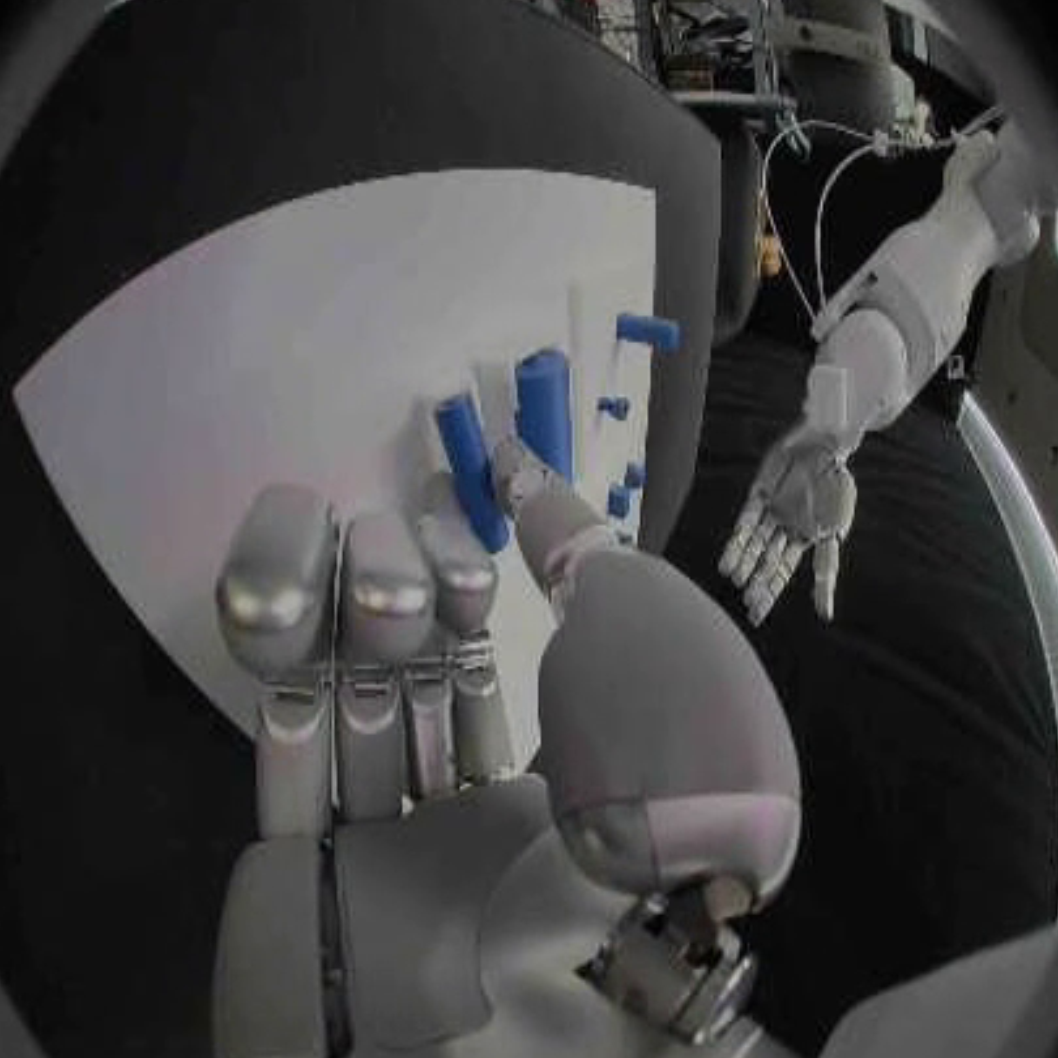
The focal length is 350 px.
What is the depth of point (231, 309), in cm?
7.2
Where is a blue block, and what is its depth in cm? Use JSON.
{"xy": [542, 380], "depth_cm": 14.4}
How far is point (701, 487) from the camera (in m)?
1.12
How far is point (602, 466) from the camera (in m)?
0.29
